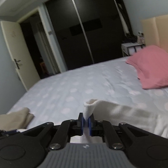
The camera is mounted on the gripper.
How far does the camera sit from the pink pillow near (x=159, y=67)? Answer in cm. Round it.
65cm.
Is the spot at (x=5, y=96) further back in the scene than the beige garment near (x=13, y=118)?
Yes.
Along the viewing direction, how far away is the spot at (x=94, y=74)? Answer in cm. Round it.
118cm.
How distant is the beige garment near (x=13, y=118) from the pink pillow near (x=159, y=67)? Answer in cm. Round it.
119cm.
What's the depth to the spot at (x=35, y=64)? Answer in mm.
3469mm.
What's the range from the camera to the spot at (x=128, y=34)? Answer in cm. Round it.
202cm.
